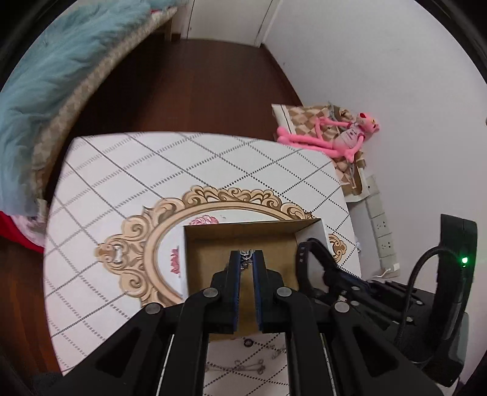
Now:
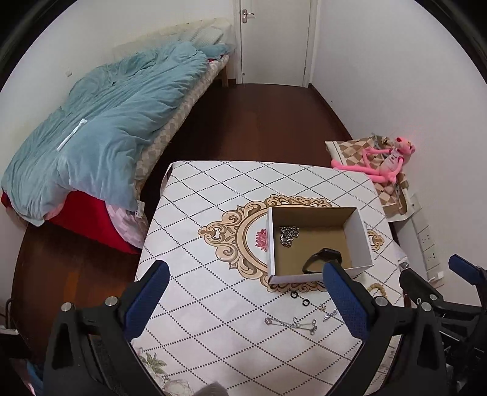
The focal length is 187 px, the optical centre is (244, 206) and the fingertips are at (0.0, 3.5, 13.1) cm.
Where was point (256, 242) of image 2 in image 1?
[172, 266]
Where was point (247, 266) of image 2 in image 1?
[163, 302]
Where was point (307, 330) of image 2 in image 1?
[253, 371]
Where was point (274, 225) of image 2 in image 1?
[189, 244]
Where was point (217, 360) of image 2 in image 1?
out of view
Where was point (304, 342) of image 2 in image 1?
[251, 382]
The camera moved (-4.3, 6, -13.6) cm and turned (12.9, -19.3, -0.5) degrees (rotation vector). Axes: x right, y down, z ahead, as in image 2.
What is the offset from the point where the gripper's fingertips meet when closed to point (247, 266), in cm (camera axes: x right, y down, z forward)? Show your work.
Same point in image 1: (163, 302)
Lens distortion: too large to triangulate
Depth ≈ 32.9 cm
Right of the camera ≈ 0.6 cm
Down from the camera ≈ 10.9 cm
Offset = (right, down, depth) - fingertips = (0.6, 10.9, 32.9) - (0.0, 3.5, 13.1) = (0.6, 7.4, 19.8) cm
Would the fingertips close on that exact spot? no
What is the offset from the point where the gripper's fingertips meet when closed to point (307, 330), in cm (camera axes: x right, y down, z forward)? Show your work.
Same point in image 1: (253, 371)
Lens distortion: too large to triangulate
Depth ≈ 25.5 cm
Right of the camera ≈ 10.7 cm
Down from the camera ≈ 21.2 cm
Offset = (right, down, depth) - fingertips = (10.7, 21.2, 25.5) - (0.0, 3.5, 13.1) = (10.7, 17.7, 12.4) cm
Would the fingertips close on that exact spot? no
